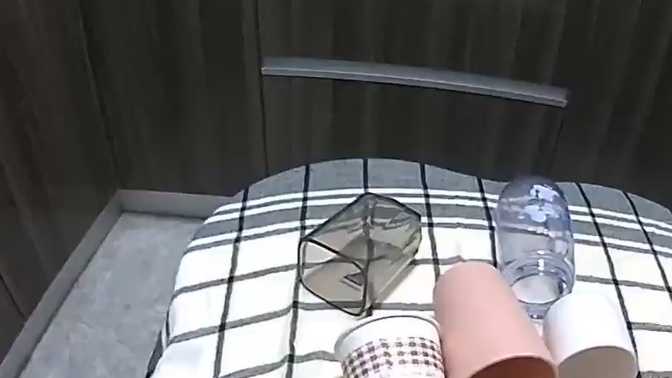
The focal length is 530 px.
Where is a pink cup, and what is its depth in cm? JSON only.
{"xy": [497, 356], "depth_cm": 30.2}
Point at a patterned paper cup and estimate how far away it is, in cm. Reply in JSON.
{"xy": [392, 356], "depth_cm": 31.0}
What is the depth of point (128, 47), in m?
0.960
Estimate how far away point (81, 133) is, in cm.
101.7
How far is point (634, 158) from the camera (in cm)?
95.0
